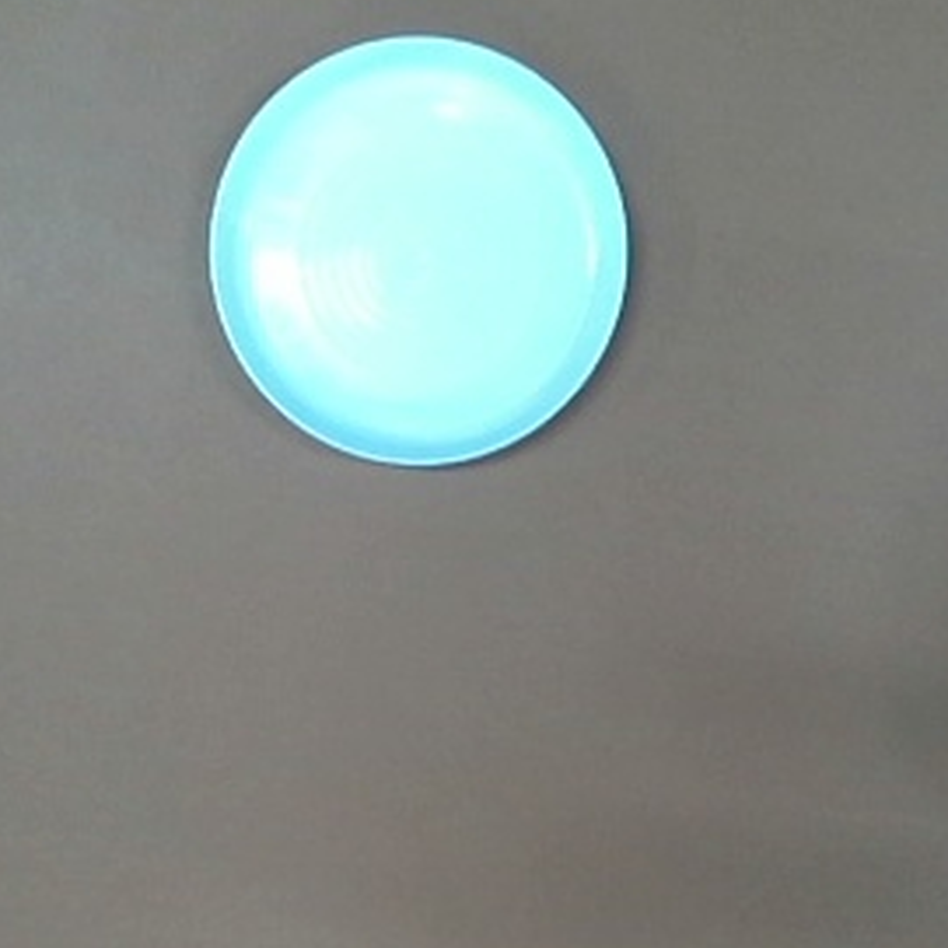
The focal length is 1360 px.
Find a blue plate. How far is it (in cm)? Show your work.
Location: (418, 222)
Edges: (419, 40), (419, 463)
Span in the image = 463 - 40 = 423 px
Real span: about 18.3 cm
Depth = focal length * real span / span in the image = 1360 * 18.3 / 423 = 58.8 cm
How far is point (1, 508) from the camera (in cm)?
63.1
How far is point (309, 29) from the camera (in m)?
0.60
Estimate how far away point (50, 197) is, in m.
0.61
